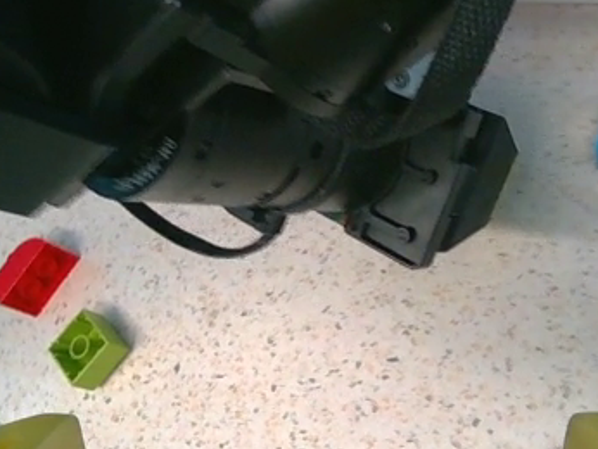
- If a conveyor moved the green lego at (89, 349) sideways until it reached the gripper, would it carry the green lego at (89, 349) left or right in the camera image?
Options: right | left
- right
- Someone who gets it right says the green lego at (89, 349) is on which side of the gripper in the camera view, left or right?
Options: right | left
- left
